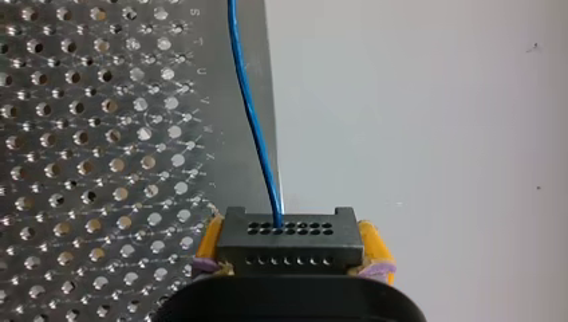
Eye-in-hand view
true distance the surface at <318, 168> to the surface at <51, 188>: 18.5 cm
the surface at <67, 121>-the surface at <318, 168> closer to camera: the surface at <67, 121>
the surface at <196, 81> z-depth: 28.3 cm
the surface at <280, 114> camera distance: 30.0 cm
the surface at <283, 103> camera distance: 30.0 cm
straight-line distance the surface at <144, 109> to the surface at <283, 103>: 9.8 cm
